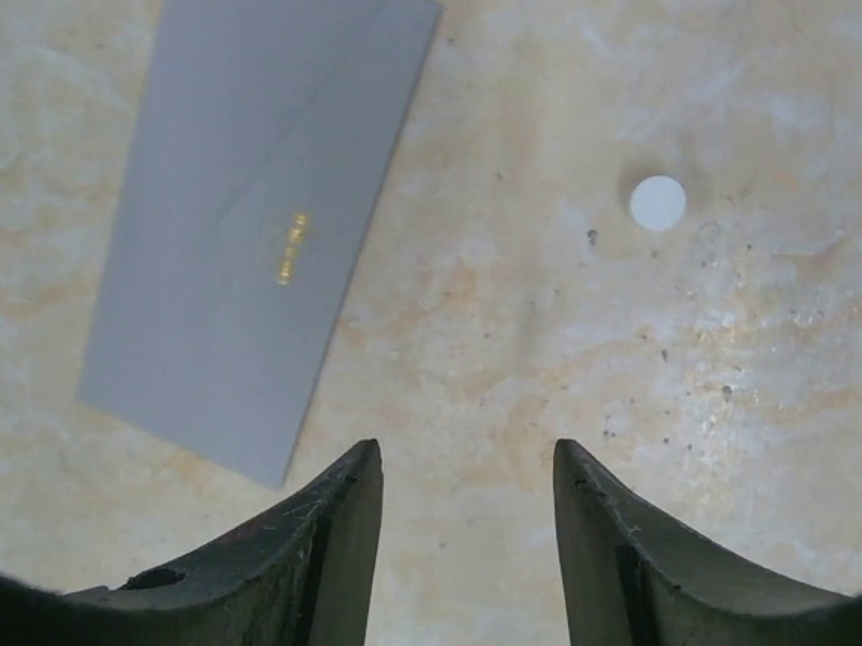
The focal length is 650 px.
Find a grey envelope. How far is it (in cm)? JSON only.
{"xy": [284, 75], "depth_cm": 26.3}
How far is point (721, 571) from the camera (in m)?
0.077
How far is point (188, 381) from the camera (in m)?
0.301
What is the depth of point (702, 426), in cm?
27.1
